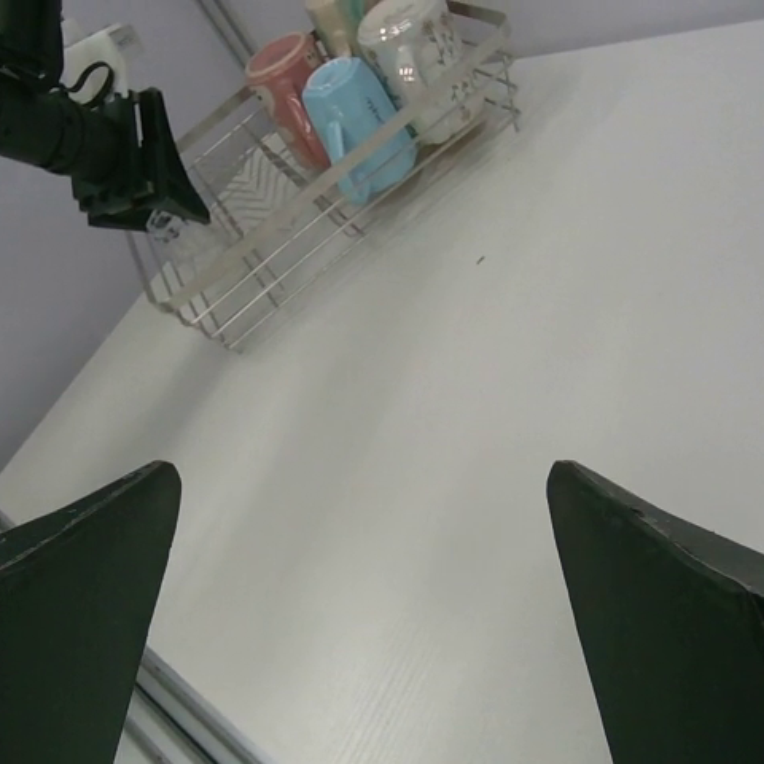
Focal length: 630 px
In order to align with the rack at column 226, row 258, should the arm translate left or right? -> left
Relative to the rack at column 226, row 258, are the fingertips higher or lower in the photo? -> lower
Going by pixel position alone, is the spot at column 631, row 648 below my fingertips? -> yes
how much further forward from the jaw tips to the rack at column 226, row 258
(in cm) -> 35.3 centimetres
